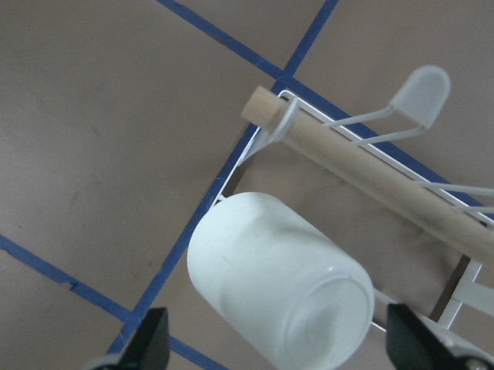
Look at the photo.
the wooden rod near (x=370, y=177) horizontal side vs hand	right
